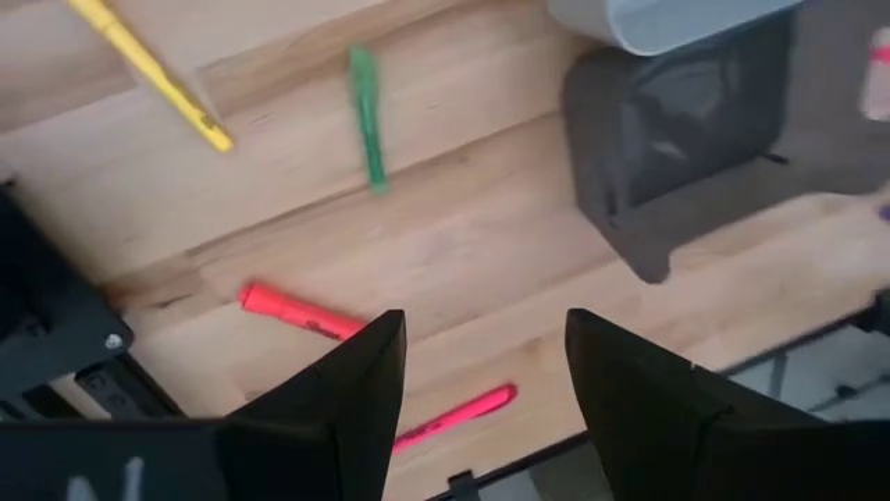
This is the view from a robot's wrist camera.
<question>For a person facing the camera, which one is on their left, the green marker at (363, 68) or the yellow marker at (153, 68)?</question>
<answer>The green marker</answer>
<question>A cursor meant for the yellow marker at (153, 68) was placed on the green marker at (363, 68) by mistake. Which direction, as seen in this photo, corrects it: right or left?</question>
<answer>Left</answer>
<question>Would `dist(the green marker at (363, 68)) > dist(the red-pink marker at (498, 397))` evaluate to true, with dist measured from the camera?</question>
<answer>No</answer>
<question>Does a band rising from the image's bottom edge touch the yellow marker at (153, 68) before it touches the red-pink marker at (498, 397)?</question>
<answer>No</answer>
